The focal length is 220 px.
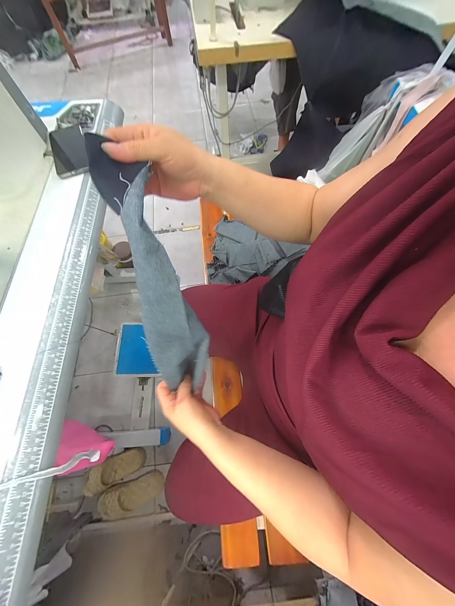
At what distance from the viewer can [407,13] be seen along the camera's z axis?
67.5 centimetres

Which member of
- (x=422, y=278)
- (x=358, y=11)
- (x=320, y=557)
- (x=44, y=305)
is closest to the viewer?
(x=422, y=278)

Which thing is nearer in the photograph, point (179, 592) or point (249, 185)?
point (249, 185)

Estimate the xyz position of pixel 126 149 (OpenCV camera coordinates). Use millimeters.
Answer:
(-103, -156, 221)

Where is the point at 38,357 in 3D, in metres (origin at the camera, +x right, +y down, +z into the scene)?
(-0.293, 0.084, 0.337)

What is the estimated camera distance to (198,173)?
10.26 inches

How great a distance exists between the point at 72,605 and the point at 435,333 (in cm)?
121.4

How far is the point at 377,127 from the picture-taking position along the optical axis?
24.89 inches

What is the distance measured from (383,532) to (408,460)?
6.3 centimetres

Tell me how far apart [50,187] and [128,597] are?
1.23 m

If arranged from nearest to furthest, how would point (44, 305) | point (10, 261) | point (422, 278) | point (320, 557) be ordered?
point (422, 278), point (320, 557), point (44, 305), point (10, 261)

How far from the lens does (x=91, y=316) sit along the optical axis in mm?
1176

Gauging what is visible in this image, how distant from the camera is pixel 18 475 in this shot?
11.09 inches

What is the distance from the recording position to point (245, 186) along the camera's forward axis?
29.8 cm

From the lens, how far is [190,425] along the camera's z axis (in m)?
0.32

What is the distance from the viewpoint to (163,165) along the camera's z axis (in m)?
0.24

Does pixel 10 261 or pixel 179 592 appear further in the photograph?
pixel 179 592

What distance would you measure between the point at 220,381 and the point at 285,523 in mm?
318

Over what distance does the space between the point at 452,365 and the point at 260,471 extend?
257mm

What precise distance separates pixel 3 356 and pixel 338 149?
99.7cm

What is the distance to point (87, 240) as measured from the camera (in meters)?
0.43

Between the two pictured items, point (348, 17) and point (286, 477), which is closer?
point (286, 477)

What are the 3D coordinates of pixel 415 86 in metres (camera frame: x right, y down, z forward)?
(0.453, -0.522, 0.523)
